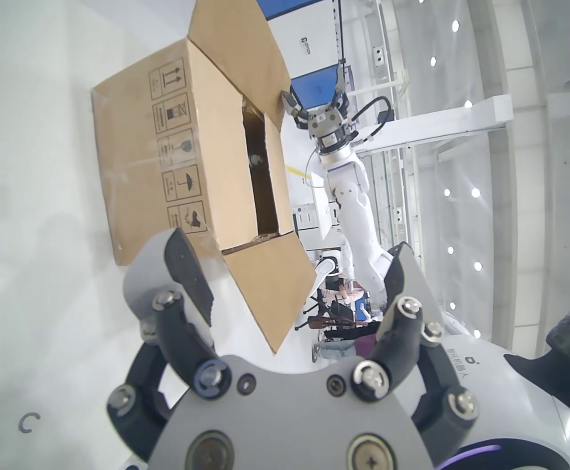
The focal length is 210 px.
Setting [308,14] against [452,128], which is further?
[452,128]

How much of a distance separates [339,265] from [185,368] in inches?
87.32

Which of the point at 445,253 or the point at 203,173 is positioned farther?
the point at 445,253

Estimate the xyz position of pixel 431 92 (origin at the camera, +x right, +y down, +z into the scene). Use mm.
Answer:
(3340, -3407, 4847)

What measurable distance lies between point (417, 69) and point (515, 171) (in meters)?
3.344

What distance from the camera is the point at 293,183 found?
142.65 inches

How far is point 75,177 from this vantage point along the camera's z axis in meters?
0.239

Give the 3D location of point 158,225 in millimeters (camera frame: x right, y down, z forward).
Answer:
(-157, -10, 246)

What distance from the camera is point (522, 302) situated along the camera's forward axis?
3.936m

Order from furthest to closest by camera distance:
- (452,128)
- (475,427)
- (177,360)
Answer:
(452,128), (475,427), (177,360)

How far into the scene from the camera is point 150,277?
0.271 ft

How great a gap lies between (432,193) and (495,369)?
659.6cm

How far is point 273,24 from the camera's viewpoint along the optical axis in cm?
239.2

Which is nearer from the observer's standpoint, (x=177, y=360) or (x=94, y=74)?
(x=177, y=360)

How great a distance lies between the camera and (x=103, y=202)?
0.876 ft

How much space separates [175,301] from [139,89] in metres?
0.276

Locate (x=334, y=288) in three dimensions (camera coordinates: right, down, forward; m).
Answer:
(0.580, 0.722, 2.846)

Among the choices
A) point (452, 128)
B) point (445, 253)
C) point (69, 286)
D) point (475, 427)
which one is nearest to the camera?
point (69, 286)

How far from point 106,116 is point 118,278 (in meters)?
0.206

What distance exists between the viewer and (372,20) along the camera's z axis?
4.759m

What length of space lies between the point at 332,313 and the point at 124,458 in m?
3.036

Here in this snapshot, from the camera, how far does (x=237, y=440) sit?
0.152ft

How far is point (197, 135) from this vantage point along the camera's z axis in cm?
21.9
